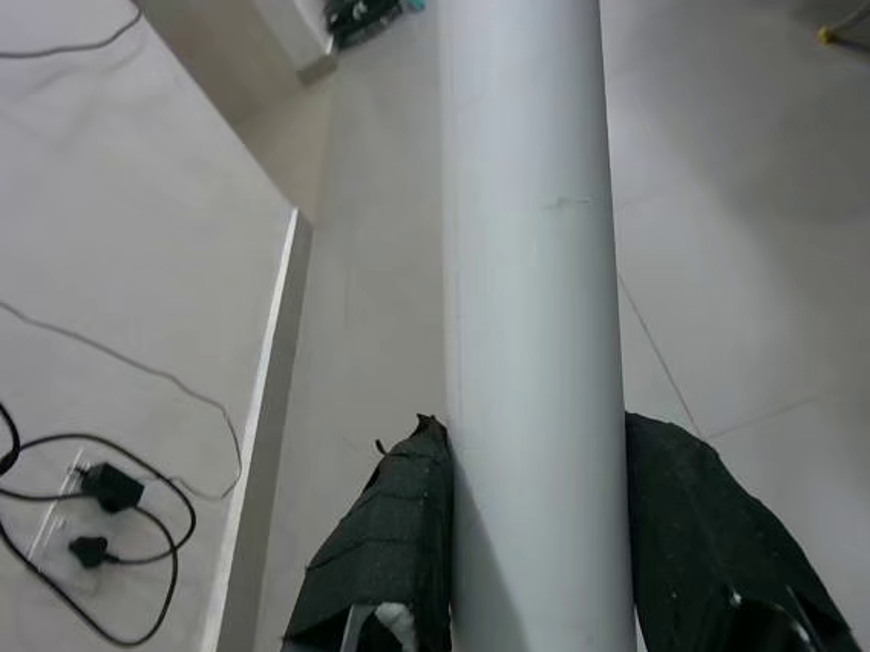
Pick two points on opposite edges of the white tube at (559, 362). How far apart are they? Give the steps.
Physical span: about 2.6 cm
Endpoints: (448, 365), (620, 361)
Span in pixels = sqrt((620 - 448)^2 + (365 - 361)^2) = 172 px
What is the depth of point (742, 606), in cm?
6.0
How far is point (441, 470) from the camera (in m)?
0.09
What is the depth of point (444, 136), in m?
0.10
